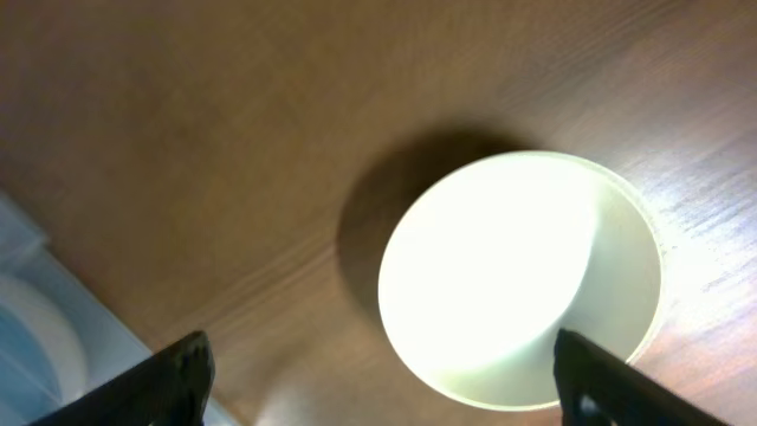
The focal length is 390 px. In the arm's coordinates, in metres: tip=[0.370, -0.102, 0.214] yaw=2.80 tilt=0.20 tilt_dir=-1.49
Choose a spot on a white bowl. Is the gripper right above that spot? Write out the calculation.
White bowl: at (522, 255)
Going straight down, the gripper lands at: (399, 188)
Gap right in the picture ≈ 0.103 m
Gap up in the picture ≈ -0.053 m
Picture right, in the arm's axes = (cos(yaw), sin(yaw)) = (cos(2.80), sin(2.80)) = (-0.942, 0.335)
Picture up, in the arm's axes = (-sin(yaw), cos(yaw)) = (-0.335, -0.942)
Move = gap right · picture right + gap up · picture up = 0.103 · (-0.942, 0.335) + (-0.053) · (-0.335, -0.942) = (-0.079, 0.084) m
New position = tip + move = (0.370, -0.102) + (-0.079, 0.084) = (0.291, -0.018) m
Length of the move = √((-0.079)² + 0.084²) = 0.115 m
Lined up (within 0.02 m)? 0.115 ≥ 0.02, so no
